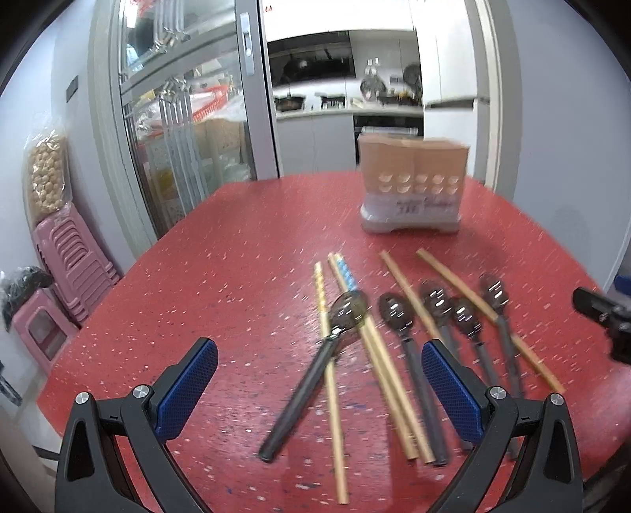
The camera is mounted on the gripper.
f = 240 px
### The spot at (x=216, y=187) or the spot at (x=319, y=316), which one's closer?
spot at (x=319, y=316)

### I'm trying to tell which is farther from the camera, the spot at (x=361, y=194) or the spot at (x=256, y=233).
spot at (x=361, y=194)

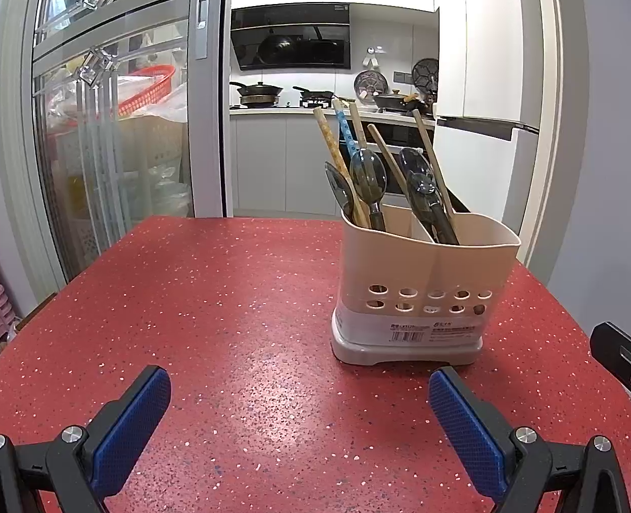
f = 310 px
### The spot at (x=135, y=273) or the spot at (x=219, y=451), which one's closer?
spot at (x=219, y=451)

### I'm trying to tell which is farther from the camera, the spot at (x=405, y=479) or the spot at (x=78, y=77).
spot at (x=78, y=77)

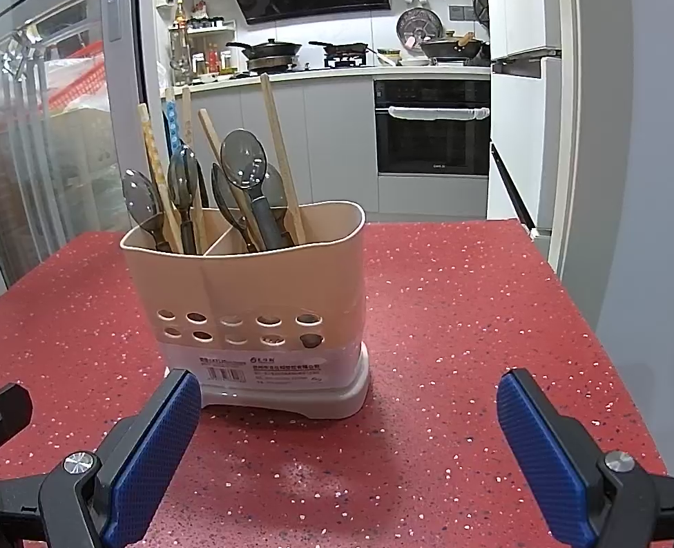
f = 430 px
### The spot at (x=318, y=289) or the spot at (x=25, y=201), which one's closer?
spot at (x=318, y=289)

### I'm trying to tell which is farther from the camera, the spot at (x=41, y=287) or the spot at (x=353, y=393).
spot at (x=41, y=287)

